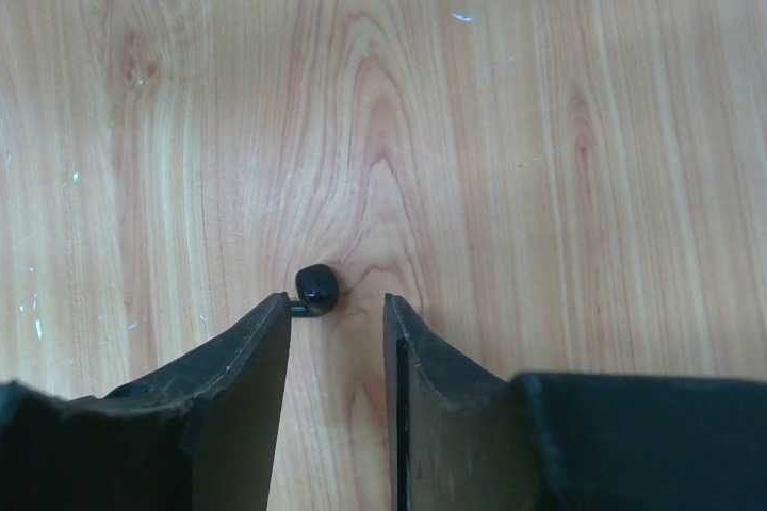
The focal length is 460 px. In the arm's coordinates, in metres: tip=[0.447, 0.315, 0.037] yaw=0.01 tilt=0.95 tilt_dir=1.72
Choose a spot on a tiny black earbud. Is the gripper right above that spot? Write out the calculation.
Tiny black earbud: pixel (317, 282)
Where the gripper would land: (343, 305)
Gap right in the picture ≈ -0.007 m
Gap up in the picture ≈ 0.008 m
Picture right, in the arm's axes = (cos(yaw), sin(yaw)) = (cos(0.01), sin(0.01)) = (1.000, 0.010)
Picture up, in the arm's axes = (-sin(yaw), cos(yaw)) = (-0.010, 1.000)
Move = gap right * picture right + gap up * picture up = -0.007 * (1.000, 0.010) + 0.008 * (-0.010, 1.000) = (-0.007, 0.008) m
Target = tip + move = (0.447, 0.315) + (-0.007, 0.008) = (0.440, 0.323) m
Length of the move = sqrt((-0.007)^2 + 0.008^2) = 0.011 m
Lined up (within 0.02 m)? 0.011 < 0.02, so yes
